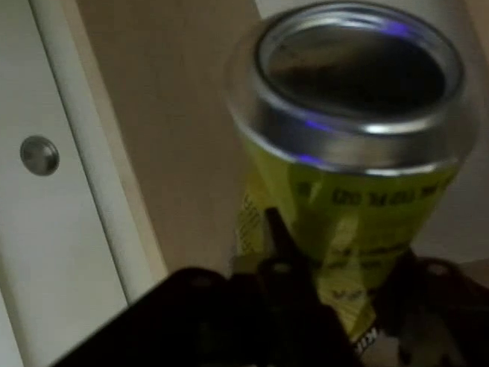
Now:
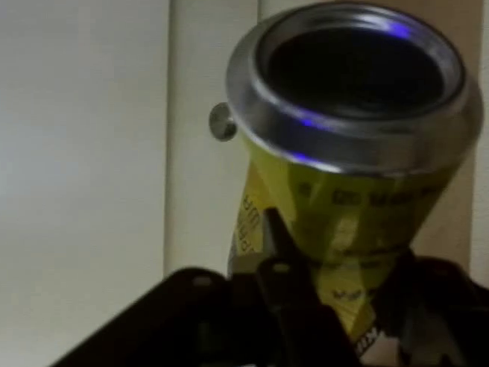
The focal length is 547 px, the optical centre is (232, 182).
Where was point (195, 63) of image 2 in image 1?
out of view
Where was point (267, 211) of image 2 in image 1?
on the gripper
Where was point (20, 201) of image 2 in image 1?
out of view
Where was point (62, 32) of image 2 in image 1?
out of view
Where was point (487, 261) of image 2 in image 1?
hidden
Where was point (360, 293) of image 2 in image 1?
on the gripper
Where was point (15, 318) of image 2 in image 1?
out of view
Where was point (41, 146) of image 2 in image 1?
out of view
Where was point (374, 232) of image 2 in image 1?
on the gripper
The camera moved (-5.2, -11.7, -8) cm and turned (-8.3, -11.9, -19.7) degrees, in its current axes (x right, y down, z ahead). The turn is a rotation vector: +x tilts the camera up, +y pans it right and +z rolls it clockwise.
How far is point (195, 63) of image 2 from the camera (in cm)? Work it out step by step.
In image 1: out of view, so can't triangulate
Estimated depth ≈ 82.0 cm
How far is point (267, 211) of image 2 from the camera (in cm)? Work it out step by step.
In image 1: it moves with the camera, so can't triangulate
Estimated depth ≈ 16.4 cm
